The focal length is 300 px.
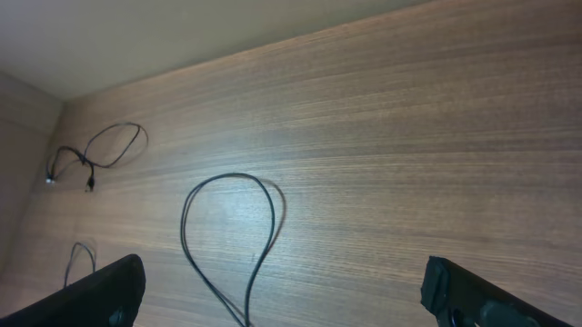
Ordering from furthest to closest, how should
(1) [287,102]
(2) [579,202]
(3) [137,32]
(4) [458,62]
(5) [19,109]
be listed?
1. (5) [19,109]
2. (3) [137,32]
3. (1) [287,102]
4. (4) [458,62]
5. (2) [579,202]

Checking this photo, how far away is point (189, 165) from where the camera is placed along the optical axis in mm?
534

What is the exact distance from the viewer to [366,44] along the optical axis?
44.3 centimetres

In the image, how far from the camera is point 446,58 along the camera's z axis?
38.1cm

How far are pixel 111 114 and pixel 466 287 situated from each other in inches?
31.71

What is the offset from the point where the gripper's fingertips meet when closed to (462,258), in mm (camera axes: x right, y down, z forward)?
(184, 66, 213)

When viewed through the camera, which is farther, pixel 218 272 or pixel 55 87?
pixel 55 87

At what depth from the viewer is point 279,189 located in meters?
0.433

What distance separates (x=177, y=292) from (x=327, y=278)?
9.76 inches

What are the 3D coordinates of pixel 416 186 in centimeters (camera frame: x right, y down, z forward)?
(15.3, 2.8, 35.0)

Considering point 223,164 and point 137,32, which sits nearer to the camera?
point 223,164

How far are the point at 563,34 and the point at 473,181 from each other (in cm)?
19.5

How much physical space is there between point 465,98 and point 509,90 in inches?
1.77

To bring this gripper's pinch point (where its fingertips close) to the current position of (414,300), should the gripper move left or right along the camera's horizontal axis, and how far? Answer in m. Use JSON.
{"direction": "right", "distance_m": 0.136}

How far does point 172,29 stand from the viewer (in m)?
0.542

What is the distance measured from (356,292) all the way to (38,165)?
0.889 meters

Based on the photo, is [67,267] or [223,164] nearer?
[223,164]

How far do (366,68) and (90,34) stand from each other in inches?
21.12

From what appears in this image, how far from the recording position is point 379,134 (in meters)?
0.391

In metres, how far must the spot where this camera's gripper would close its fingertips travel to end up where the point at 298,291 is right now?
0.308

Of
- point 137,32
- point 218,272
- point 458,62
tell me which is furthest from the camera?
point 137,32

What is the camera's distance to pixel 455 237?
0.317 meters

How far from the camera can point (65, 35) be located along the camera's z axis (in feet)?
1.919

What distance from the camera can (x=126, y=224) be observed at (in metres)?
0.560

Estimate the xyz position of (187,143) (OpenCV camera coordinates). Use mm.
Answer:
(-189, -37, 555)

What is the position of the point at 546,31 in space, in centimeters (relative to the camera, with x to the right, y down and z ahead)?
(29.8, -15.2, 33.7)

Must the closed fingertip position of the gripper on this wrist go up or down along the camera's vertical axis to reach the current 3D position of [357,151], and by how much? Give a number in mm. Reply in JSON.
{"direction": "up", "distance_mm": 51}
